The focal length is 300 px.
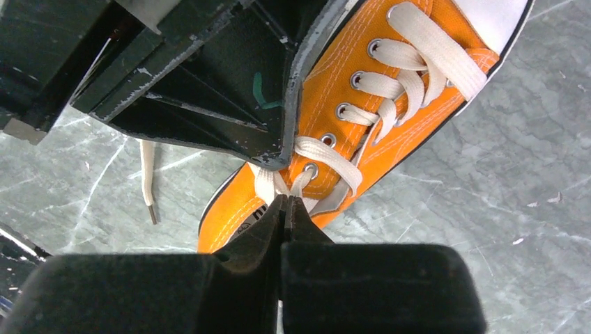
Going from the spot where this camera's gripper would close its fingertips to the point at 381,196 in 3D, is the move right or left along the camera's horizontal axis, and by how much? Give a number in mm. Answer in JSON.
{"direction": "right", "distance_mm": 65}

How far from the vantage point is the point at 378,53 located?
14.4 centimetres

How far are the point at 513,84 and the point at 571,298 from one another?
194 millimetres

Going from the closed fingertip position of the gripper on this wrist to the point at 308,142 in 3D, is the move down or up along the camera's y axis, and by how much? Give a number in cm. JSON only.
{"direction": "up", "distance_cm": 2.9}

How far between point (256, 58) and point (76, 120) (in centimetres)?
18.5

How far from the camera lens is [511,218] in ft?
0.740

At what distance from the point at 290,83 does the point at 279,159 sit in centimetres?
5.7

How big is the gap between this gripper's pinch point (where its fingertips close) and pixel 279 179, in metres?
0.013

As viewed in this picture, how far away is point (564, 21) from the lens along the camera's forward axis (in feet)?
0.591

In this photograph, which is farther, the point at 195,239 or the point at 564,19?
the point at 195,239

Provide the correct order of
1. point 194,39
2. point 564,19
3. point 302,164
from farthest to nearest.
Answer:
point 564,19 > point 302,164 > point 194,39

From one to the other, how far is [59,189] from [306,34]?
0.801 ft

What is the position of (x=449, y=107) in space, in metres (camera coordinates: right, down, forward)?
(0.082, -0.032, 0.166)

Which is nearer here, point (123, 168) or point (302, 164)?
point (302, 164)

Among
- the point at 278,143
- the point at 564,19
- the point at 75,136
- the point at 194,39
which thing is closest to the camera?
the point at 194,39

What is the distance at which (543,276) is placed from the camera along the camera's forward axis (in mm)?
243

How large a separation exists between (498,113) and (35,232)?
354mm

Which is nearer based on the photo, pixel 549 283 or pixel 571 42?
pixel 571 42

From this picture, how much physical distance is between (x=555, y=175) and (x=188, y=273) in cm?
26.5

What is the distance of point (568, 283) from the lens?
0.245m

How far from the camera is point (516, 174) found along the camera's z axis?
8.41 inches

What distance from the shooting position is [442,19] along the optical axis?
140 millimetres

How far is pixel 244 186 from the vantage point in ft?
0.547

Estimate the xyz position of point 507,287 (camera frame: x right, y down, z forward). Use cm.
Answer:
(17.0, 10.1, 24.7)

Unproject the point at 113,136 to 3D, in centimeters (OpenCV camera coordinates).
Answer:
(-13.0, -2.1, 20.8)

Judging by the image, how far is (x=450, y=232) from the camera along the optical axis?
0.756 ft

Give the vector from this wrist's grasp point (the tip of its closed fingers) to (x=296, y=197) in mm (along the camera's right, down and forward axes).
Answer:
(4, -4, -8)
